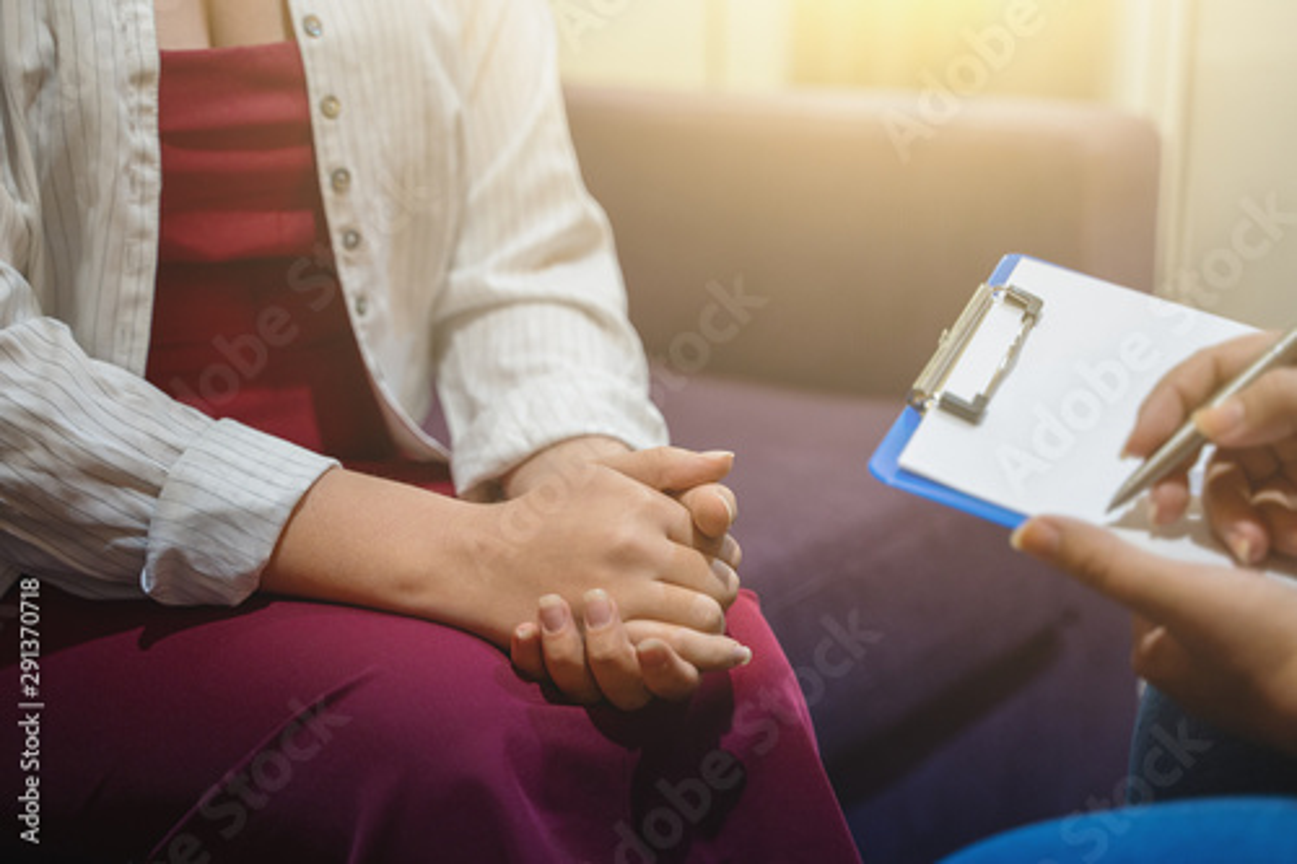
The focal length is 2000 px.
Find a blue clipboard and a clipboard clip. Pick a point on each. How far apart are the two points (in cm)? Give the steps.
Blue clipboard: at (922, 483), depth ≈ 132.1 cm
Clipboard clip: at (961, 343), depth ≈ 140.9 cm
Gap in the image plane ≈ 10.4 cm
Depth gap = 140.9 - 132.1 = 8.8 cm
Distance = √(gap in the image plane² + depth gap²) = √(10.4² + 8.8²) = 13.6 cm
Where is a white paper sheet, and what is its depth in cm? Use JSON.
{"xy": [1070, 406], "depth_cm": 138.6}
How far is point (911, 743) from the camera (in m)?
2.044
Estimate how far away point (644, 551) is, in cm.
149.9
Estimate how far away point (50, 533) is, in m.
1.515
